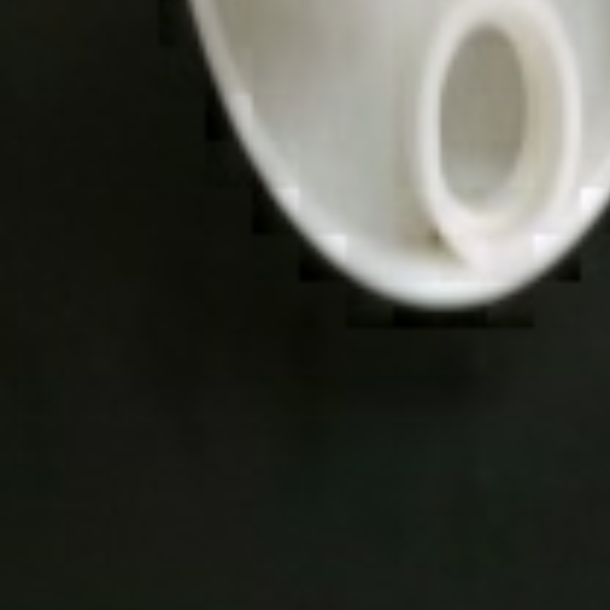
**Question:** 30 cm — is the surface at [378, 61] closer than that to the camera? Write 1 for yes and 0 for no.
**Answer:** 1

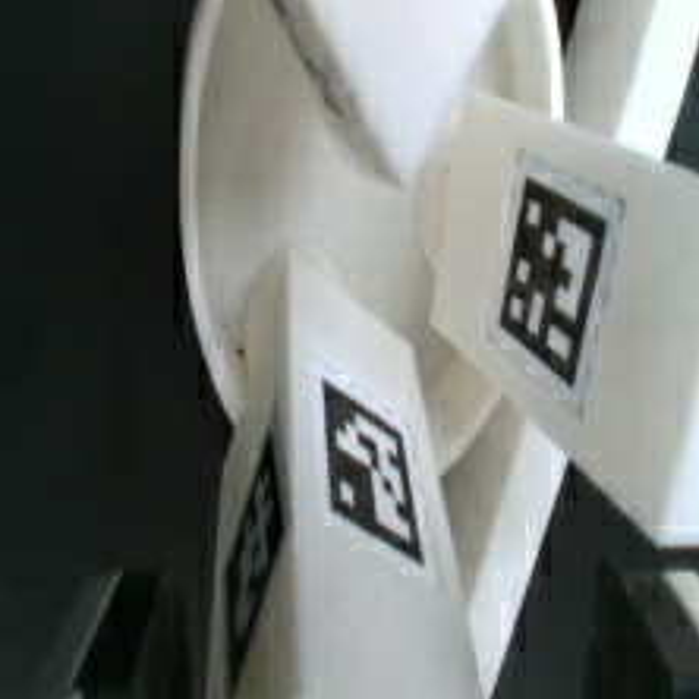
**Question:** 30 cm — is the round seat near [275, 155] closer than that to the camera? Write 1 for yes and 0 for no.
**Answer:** 1

